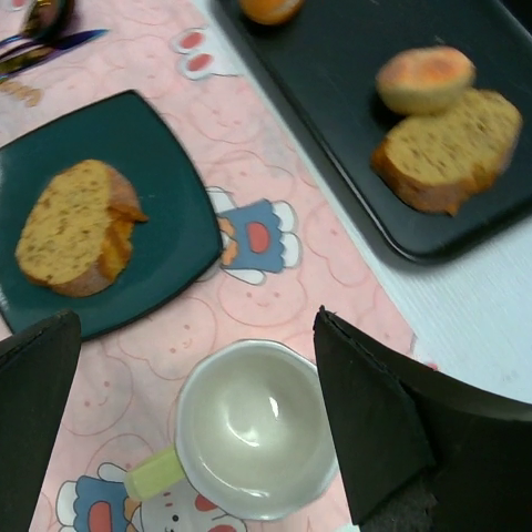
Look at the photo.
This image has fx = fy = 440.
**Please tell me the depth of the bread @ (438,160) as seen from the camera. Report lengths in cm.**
33.0 cm.

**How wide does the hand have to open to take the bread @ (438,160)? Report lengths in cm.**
7.4 cm.

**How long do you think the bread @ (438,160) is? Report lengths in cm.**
11.2 cm.

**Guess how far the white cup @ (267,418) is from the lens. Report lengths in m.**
0.290 m.

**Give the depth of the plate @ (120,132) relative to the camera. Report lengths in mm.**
361 mm.

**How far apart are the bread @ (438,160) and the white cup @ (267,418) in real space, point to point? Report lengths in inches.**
9.1 in.

